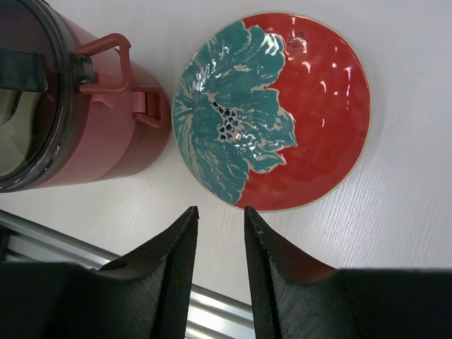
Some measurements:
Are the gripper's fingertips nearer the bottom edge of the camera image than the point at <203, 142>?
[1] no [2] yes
2

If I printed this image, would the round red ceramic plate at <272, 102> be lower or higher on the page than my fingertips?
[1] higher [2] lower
1

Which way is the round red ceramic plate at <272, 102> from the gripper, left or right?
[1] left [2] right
2

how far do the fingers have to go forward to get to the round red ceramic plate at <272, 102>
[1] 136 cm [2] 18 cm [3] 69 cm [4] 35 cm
2

